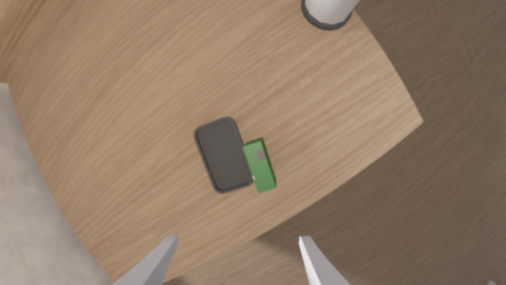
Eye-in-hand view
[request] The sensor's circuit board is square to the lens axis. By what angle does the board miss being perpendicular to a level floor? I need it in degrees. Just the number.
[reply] 80
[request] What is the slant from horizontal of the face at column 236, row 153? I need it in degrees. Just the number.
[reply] 0
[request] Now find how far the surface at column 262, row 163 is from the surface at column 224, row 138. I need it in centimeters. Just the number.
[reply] 9.0
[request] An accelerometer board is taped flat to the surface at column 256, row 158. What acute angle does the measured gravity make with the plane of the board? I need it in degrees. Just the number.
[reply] 90
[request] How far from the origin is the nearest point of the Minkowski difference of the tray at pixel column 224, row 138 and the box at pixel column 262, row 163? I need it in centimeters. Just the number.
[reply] 0.4
